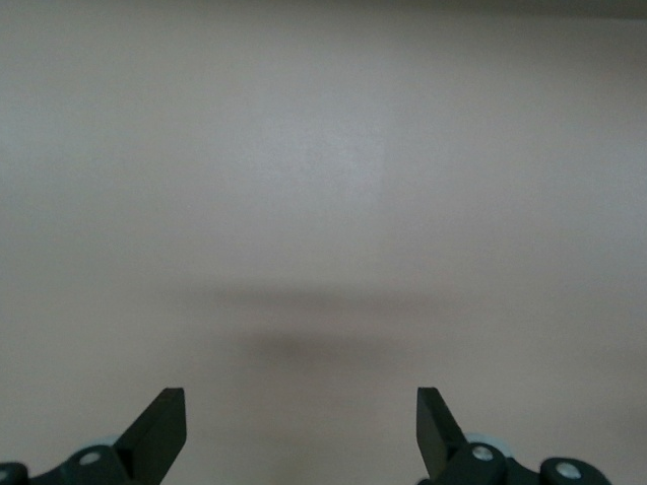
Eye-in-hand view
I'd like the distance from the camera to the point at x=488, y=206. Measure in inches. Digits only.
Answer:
22.0
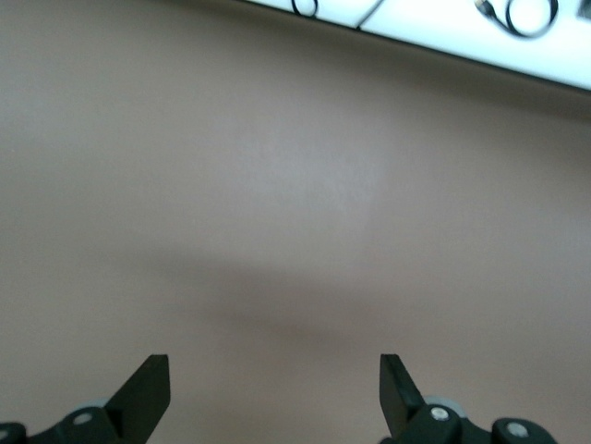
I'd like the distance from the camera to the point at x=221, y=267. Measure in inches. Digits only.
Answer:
22.8
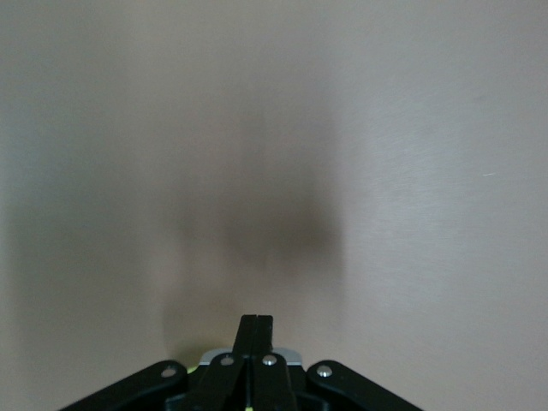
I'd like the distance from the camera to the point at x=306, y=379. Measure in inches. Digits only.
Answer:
4.3
